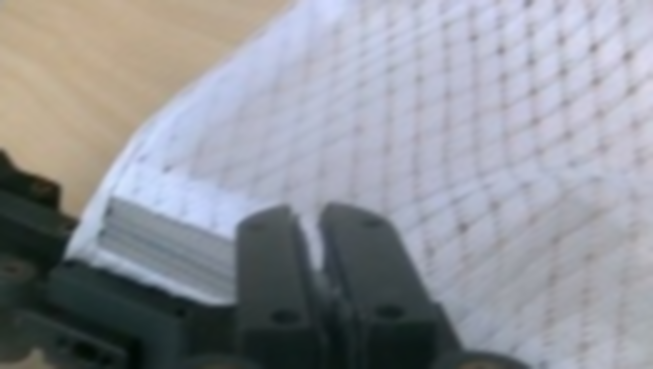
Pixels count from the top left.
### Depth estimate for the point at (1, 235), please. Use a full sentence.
The point at (1, 235) has a depth from the camera of 13.6 cm.

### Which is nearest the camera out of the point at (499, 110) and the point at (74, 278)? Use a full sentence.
Comparing the point at (499, 110) and the point at (74, 278), the smaller distance from the camera belongs to the point at (74, 278).

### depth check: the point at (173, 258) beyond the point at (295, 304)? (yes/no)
yes

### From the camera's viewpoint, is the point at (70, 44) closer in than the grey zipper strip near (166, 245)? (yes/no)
no

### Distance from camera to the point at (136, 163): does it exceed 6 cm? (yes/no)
yes

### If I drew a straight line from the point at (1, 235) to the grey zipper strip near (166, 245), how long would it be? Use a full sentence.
The distance of the point at (1, 235) from the grey zipper strip near (166, 245) is about 5.0 cm.

